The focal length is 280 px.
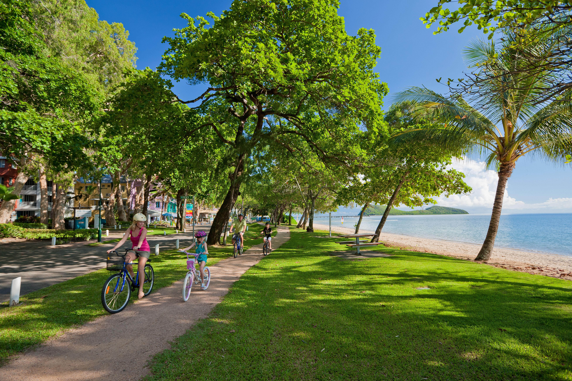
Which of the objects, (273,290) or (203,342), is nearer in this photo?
(203,342)

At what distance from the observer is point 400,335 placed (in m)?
4.15

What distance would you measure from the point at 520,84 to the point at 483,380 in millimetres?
10595

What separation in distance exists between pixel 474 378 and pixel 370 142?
9.56 m

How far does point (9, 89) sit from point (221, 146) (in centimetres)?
917

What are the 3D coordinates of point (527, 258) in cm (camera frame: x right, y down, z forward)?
(1480, 419, 1665)

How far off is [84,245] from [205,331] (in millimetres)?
16431

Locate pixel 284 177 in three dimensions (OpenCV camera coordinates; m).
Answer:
(-0.11, -1.21, 25.95)

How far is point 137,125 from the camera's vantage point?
12.0 metres

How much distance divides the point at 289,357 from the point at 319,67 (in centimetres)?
960

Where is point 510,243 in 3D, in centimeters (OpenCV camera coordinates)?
(2343, 558, 2839)

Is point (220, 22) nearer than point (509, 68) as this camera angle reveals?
No

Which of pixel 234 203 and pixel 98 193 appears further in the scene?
pixel 98 193

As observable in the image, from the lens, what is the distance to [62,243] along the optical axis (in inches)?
699

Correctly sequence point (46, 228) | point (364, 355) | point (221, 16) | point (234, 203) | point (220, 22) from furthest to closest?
point (46, 228)
point (234, 203)
point (221, 16)
point (220, 22)
point (364, 355)

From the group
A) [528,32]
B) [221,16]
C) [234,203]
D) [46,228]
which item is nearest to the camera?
[528,32]

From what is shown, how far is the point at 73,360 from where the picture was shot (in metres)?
3.57

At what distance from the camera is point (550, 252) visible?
71.6 ft

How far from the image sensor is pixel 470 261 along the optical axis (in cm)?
1208

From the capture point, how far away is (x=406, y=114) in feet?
55.3

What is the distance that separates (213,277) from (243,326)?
406cm

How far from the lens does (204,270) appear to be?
22.5 feet

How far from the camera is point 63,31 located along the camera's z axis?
672 inches
